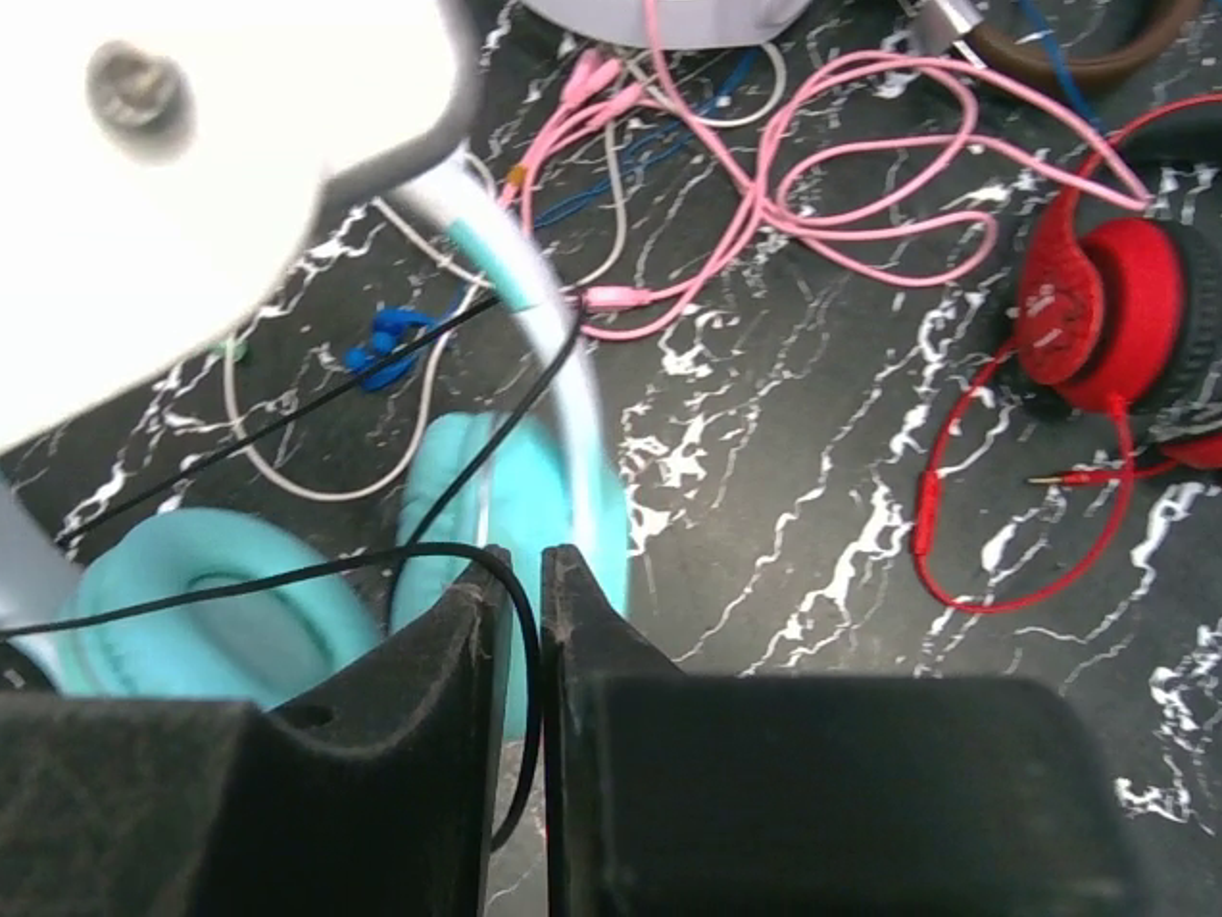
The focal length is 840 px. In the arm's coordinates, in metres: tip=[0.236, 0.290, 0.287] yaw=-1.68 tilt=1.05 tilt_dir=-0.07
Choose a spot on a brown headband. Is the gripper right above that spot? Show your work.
Brown headband: pixel (1099, 72)
Spot straight below the gripper: (585, 593)
Offset right in the picture ~ 0.262 m
Offset up in the picture ~ 0.253 m
Picture right, in the arm's axes = (cos(yaw), sin(yaw)) = (cos(-1.68), sin(-1.68)) = (-0.109, -0.994)
Picture up, in the arm's axes = (-sin(yaw), cos(yaw)) = (0.994, -0.109)
Move = offset right * picture right + offset up * picture up = 0.262 * (-0.109, -0.994) + 0.253 * (0.994, -0.109) = (0.223, -0.288) m
New position = tip + move = (0.236, 0.290) + (0.223, -0.288) = (0.459, 0.002) m
Distance to move = sqrt(0.223**2 + (-0.288)**2) = 0.364 m
Lined up (within 0.02 m)? 0.364 >= 0.02, so no
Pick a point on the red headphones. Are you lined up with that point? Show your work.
Red headphones: pixel (1123, 287)
Spot straight below the gripper: (585, 593)
Offset right in the picture ~ 0.230 m
Offset up in the picture ~ 0.122 m
Picture right, in the arm's axes = (cos(yaw), sin(yaw)) = (cos(-1.68), sin(-1.68)) = (-0.109, -0.994)
Picture up, in the arm's axes = (-sin(yaw), cos(yaw)) = (0.994, -0.109)
Move = offset right * picture right + offset up * picture up = 0.230 * (-0.109, -0.994) + 0.122 * (0.994, -0.109) = (0.096, -0.242) m
New position = tip + move = (0.236, 0.290) + (0.096, -0.242) = (0.332, 0.048) m
Distance to move = sqrt(0.096**2 + (-0.242)**2) = 0.260 m
Lined up (within 0.02 m)? 0.260 >= 0.02, so no
